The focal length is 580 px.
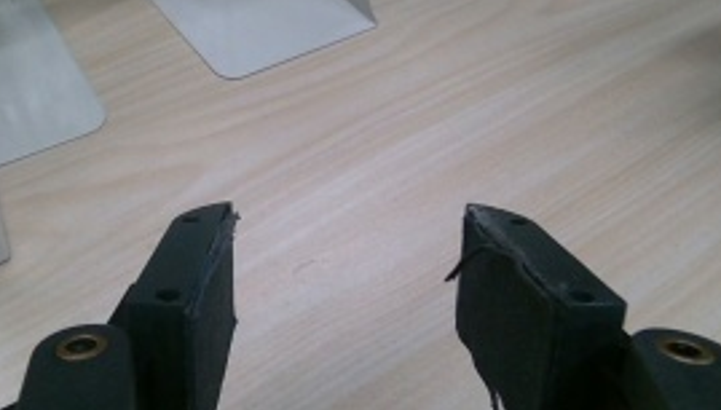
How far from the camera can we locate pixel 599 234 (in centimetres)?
22.3

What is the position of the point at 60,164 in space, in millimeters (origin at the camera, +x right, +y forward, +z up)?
(-116, 213, 16)

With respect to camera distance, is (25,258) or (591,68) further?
(591,68)

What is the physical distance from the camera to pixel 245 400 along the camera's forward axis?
166mm

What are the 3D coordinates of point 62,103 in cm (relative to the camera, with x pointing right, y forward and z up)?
(-12.5, 23.4, 4.3)

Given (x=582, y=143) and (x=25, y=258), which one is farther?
(x=582, y=143)

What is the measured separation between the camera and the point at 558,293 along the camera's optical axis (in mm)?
78

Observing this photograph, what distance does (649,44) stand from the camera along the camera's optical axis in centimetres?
30.6

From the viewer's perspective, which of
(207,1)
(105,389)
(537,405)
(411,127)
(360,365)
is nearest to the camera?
(105,389)

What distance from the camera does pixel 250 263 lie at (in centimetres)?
19.6

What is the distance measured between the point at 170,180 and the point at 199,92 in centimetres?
5.2

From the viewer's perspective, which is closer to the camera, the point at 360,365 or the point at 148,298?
the point at 148,298

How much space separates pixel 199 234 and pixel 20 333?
0.382 feet

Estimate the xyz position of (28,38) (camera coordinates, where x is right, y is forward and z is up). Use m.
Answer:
(-0.155, 0.258, 0.078)

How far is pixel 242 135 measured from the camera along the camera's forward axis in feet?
0.768

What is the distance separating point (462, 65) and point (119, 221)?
0.170 meters

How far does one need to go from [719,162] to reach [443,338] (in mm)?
151

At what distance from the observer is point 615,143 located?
0.256 meters

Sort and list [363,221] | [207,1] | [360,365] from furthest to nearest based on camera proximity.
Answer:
[207,1] > [363,221] > [360,365]

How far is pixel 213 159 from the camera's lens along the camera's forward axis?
0.736 ft

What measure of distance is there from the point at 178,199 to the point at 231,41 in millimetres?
98

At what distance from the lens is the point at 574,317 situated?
7.6 cm

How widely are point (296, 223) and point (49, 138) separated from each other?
106 millimetres
